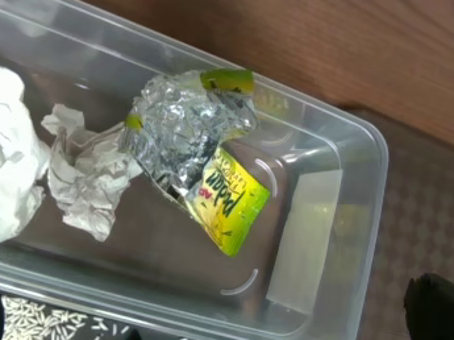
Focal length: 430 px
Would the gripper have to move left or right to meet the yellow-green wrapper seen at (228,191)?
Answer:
right
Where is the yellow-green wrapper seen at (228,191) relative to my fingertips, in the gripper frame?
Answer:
right by 0.7 inches, down by 3.4 inches, forward by 7.2 inches
